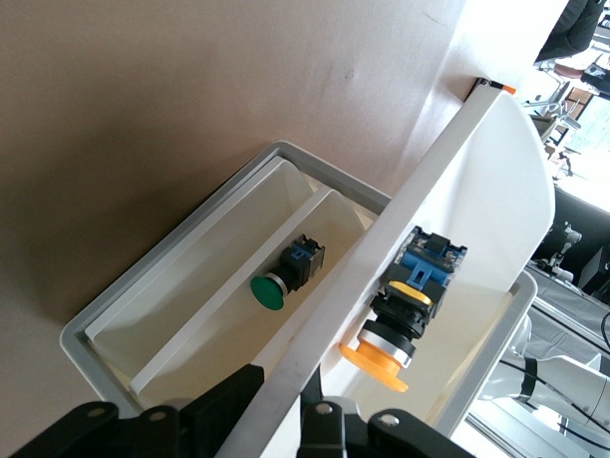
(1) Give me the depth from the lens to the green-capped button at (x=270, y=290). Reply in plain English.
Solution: Roughly 360mm from the viewpoint.
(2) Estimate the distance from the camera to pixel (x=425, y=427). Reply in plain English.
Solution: Close to 105mm.
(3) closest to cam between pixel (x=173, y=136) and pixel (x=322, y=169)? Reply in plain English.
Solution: Pixel (x=173, y=136), I think.
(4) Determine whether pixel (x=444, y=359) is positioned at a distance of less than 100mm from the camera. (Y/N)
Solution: N.
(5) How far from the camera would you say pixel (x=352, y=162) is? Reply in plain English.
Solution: The depth is 605mm.
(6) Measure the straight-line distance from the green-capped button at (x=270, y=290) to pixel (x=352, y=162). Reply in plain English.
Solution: 311mm
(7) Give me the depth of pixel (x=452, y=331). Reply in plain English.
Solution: 324mm from the camera.
